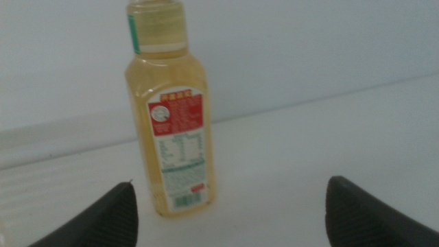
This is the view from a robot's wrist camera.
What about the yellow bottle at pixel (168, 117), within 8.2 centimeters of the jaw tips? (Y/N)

N

